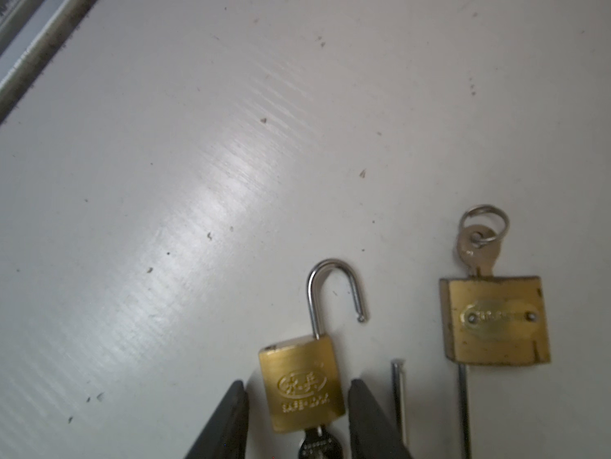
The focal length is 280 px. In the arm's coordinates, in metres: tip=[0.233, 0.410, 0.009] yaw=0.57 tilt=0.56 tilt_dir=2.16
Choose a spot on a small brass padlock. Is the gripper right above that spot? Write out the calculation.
Small brass padlock: at (301, 384)
Going straight down, the gripper lands at: (295, 396)
Offset right in the picture: about 0.002 m
Offset up in the picture: about 0.006 m
Picture right, in the arm's axes = (cos(yaw), sin(yaw)) = (cos(0.57), sin(0.57)) = (0.842, 0.540)
Picture up, in the arm's axes = (-sin(yaw), cos(yaw)) = (-0.540, 0.842)
Move = offset right * picture right + offset up * picture up = 0.002 * (0.842, 0.540) + 0.006 * (-0.540, 0.842) = (-0.002, 0.006) m
Target = tip + move = (0.233, 0.410) + (-0.002, 0.006) = (0.231, 0.416) m
Length of the move = sqrt((-0.002)^2 + 0.006^2) = 0.006 m
Lined up (within 0.02 m)? 0.006 < 0.02, so yes
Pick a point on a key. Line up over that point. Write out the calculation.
Key: at (320, 453)
Going straight down, the gripper lands at: (295, 396)
Offset right in the picture: about 0.009 m
Offset up in the picture: about -0.019 m
Picture right, in the arm's axes = (cos(yaw), sin(yaw)) = (cos(0.57), sin(0.57)) = (0.842, 0.540)
Picture up, in the arm's axes = (-sin(yaw), cos(yaw)) = (-0.540, 0.842)
Move = offset right * picture right + offset up * picture up = 0.009 * (0.842, 0.540) + (-0.019) * (-0.540, 0.842) = (0.018, -0.011) m
Target = tip + move = (0.233, 0.410) + (0.018, -0.011) = (0.251, 0.399) m
Length of the move = sqrt(0.018^2 + (-0.011)^2) = 0.021 m
Lined up already (within 0.02 m)? 0.021 >= 0.02, so no
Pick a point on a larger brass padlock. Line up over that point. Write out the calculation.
Larger brass padlock: at (495, 321)
Going straight down, the gripper lands at: (295, 396)
Offset right in the picture: about 0.065 m
Offset up in the picture: about 0.025 m
Picture right, in the arm's axes = (cos(yaw), sin(yaw)) = (cos(0.57), sin(0.57)) = (0.842, 0.540)
Picture up, in the arm's axes = (-sin(yaw), cos(yaw)) = (-0.540, 0.842)
Move = offset right * picture right + offset up * picture up = 0.065 * (0.842, 0.540) + 0.025 * (-0.540, 0.842) = (0.041, 0.056) m
Target = tip + move = (0.233, 0.410) + (0.041, 0.056) = (0.274, 0.466) m
Length of the move = sqrt(0.041^2 + 0.056^2) = 0.069 m
Lined up already (within 0.02 m)? 0.069 >= 0.02, so no
